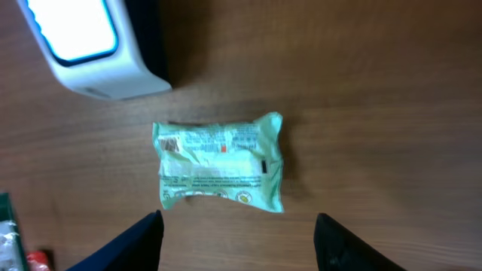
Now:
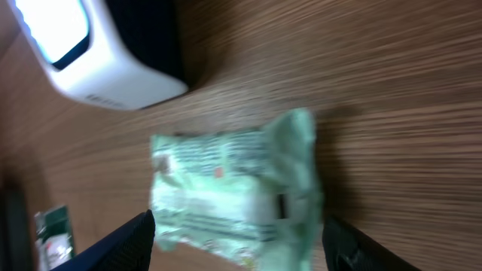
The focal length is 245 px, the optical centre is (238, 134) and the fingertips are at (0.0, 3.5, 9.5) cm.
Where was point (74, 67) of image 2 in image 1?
[88, 67]
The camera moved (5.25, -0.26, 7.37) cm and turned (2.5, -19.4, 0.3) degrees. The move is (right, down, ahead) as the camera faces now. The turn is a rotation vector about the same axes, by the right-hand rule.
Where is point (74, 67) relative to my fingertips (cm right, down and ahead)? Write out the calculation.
In image 1: (88, 67)
Lens distortion: small
Without the rotation = (88, 67) rotated by (-2.5, 19.4, -0.3) degrees = (186, 87)
Shift in x = 186 - 74 = 112 px
Pixels from centre = 186 - 238 = -52 px
Depth = (focal length * move right - pixels from centre * move ahead) / shift = (245 * 5.25 - (-52) * 7.37) / 112 = (1286.25 - (-383.24)) / 112 = 1669.49 / 112 = 14.9 cm
Right of the camera ≈ -10.1 cm
Down from the camera ≈ -4.2 cm
Offset = (right, down, depth) - fingertips = (-10.1, -4.2, 14.9) - (0.0, 3.5, 9.5) = (-10.1, -7.7, 5.4) cm
Is that point where the fingertips would close? no
